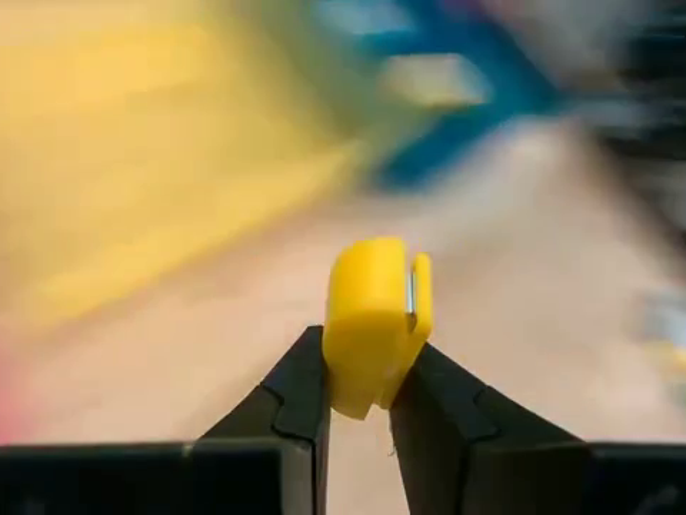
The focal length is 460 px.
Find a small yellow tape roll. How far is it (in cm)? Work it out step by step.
Pixel: (375, 322)
Edge pixels: (323, 328), (432, 328)
Size in pixels = 432 - 323 = 109 px
True size ≈ 1.9 cm
Distance = focal length × true size / size in pixels = 460 × 1.9 / 109 = 8.0 cm
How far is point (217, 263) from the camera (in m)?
0.274
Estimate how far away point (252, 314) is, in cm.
27.0
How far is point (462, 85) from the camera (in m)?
0.450
